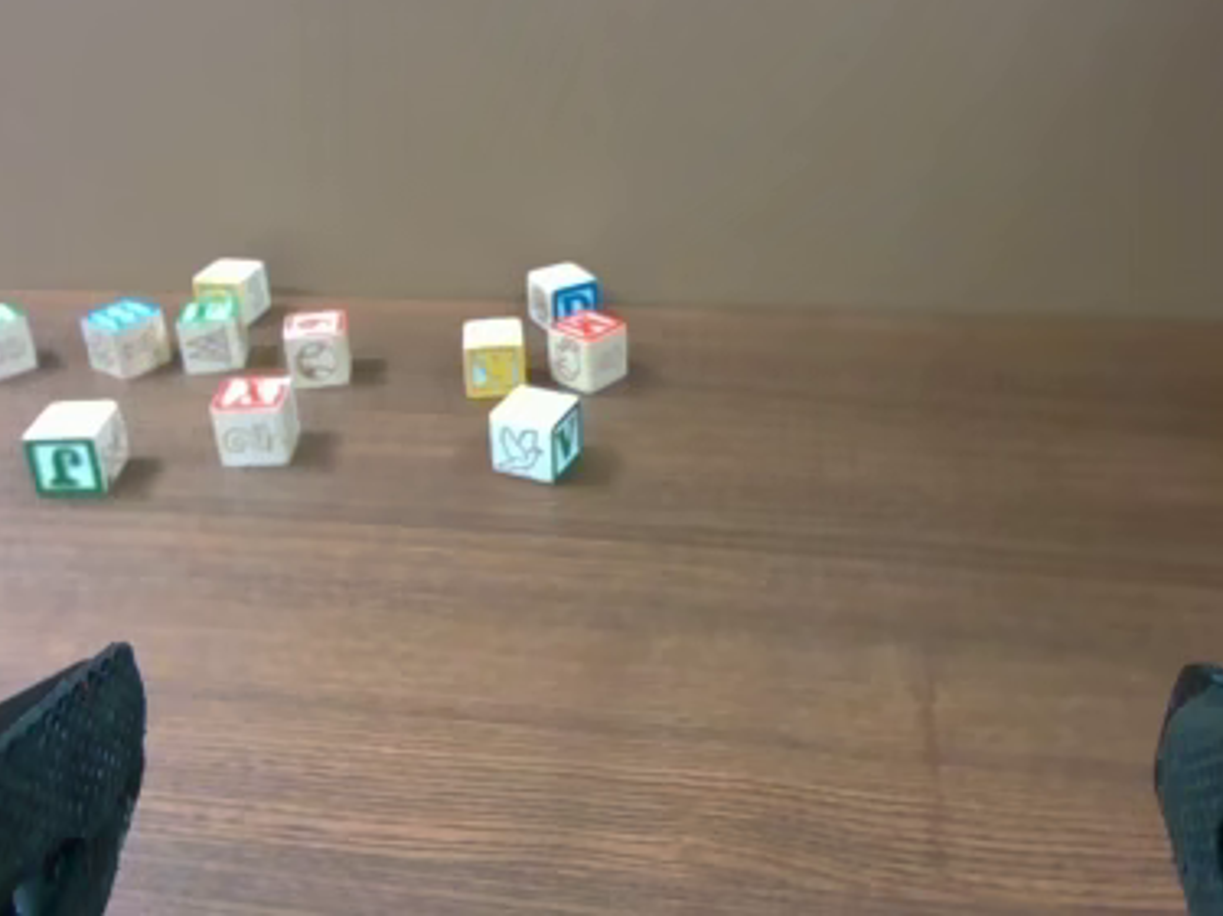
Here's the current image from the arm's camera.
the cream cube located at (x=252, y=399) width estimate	37 mm
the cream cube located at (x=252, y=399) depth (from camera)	473 mm
